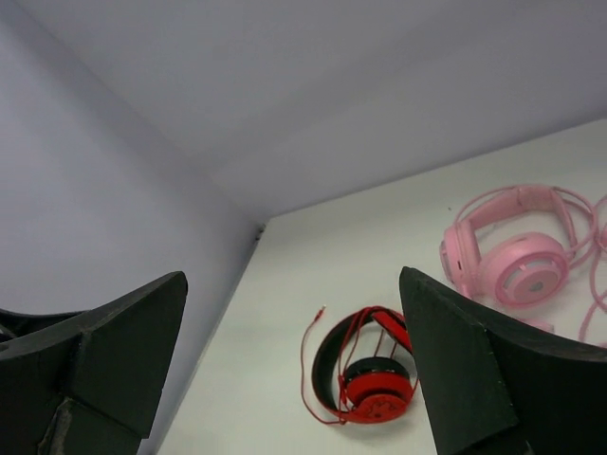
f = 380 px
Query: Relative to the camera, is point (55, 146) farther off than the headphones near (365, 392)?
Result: yes
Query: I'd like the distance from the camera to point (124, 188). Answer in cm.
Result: Estimated at 88.8 cm.
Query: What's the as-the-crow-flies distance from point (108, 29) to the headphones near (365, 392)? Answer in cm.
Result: About 86.9 cm apart.
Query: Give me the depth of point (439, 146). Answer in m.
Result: Its depth is about 0.757 m.
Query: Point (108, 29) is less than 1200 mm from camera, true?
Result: yes
